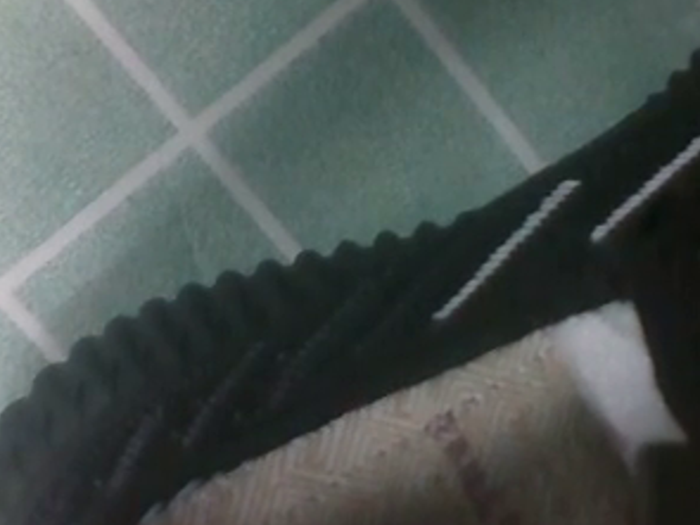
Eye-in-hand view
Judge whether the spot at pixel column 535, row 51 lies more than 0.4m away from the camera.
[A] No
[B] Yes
A
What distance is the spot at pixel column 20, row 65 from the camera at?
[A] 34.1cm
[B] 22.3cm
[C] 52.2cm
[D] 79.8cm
B
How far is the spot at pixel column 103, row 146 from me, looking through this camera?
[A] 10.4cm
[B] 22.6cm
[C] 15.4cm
B
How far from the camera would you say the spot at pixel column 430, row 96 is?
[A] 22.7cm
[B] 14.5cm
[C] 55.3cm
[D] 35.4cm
A
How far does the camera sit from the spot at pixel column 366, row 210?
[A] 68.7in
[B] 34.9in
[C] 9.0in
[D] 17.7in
C
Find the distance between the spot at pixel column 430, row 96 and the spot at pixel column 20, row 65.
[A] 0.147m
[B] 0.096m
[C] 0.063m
C
